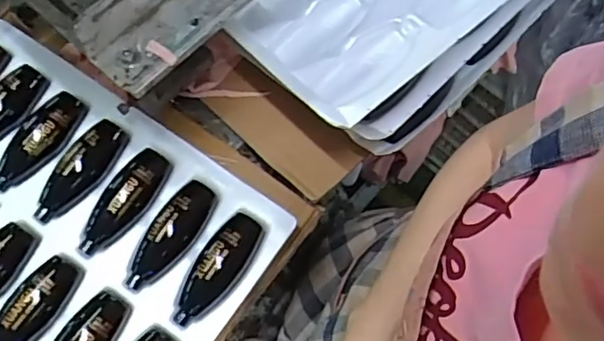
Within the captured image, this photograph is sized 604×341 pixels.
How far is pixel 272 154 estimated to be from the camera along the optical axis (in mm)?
535

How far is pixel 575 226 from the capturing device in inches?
10.44

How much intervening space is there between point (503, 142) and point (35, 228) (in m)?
0.40

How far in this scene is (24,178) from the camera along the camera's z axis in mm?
498

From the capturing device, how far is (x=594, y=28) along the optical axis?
0.85 meters

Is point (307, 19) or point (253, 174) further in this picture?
point (253, 174)

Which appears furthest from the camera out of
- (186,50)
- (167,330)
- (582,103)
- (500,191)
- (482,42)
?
(482,42)

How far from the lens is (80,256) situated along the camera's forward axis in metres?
0.47

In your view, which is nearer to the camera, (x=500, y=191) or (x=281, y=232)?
(x=500, y=191)

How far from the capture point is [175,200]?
472mm

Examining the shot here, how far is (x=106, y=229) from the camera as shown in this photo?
479 millimetres

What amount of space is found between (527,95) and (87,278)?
2.748ft

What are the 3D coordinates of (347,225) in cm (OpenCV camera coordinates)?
(5.5, 6.7, 68.1)

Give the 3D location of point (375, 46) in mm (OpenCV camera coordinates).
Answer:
(62, -104, 476)

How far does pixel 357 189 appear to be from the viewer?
0.72 m

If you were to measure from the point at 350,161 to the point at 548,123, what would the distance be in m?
0.24

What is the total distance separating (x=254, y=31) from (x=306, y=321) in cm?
32.8

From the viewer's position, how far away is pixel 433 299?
12.62 inches

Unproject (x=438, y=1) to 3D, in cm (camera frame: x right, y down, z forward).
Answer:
(11.9, -14.7, 49.4)

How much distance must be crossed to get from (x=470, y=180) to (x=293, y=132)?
171mm

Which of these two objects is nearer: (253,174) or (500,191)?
(500,191)

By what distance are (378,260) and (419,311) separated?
23.5 cm

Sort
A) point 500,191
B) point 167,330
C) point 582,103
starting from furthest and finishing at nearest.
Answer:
1. point 167,330
2. point 500,191
3. point 582,103
